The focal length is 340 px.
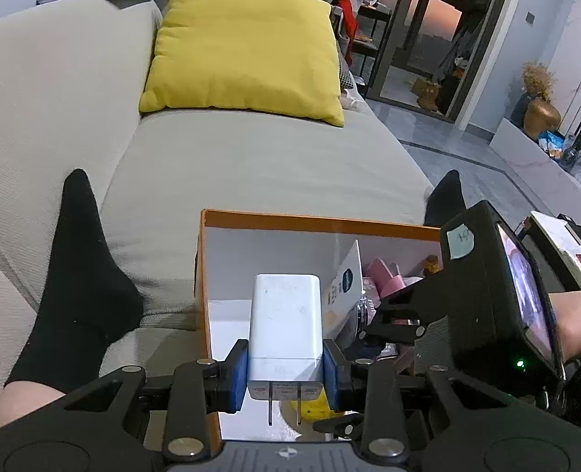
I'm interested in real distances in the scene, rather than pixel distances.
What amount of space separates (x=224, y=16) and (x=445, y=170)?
155.9 cm

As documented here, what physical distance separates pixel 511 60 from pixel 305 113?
99.73 inches

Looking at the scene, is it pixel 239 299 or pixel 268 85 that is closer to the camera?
pixel 239 299

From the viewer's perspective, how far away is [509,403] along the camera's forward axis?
6.2 centimetres

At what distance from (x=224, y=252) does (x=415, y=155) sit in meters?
1.826

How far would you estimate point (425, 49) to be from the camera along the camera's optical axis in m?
3.204

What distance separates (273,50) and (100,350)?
67.5cm

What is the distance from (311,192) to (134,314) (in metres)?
0.315

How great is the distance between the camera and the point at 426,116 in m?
2.570

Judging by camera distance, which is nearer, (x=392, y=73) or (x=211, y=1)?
(x=211, y=1)

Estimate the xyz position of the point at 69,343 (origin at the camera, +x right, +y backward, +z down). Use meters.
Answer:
(-0.183, -0.229, 0.085)

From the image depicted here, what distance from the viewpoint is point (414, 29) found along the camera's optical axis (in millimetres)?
3060

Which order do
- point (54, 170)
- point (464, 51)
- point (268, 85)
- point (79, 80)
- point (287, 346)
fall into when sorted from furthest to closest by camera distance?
point (464, 51) > point (268, 85) > point (79, 80) > point (54, 170) > point (287, 346)

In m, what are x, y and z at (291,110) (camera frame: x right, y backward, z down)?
(0.003, -0.688, -0.267)

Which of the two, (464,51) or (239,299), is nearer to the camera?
(239,299)

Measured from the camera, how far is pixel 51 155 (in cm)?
30.9

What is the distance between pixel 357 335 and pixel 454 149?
7.502 ft

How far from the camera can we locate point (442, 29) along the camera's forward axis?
118.60 inches

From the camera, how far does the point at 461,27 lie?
115.84 inches

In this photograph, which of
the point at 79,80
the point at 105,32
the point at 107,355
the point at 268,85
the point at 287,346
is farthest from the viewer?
the point at 268,85

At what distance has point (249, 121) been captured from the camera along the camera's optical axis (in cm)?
64.8

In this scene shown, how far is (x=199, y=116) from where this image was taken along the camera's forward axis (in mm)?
634

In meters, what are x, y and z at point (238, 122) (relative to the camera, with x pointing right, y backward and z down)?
(-0.100, -0.638, -0.223)
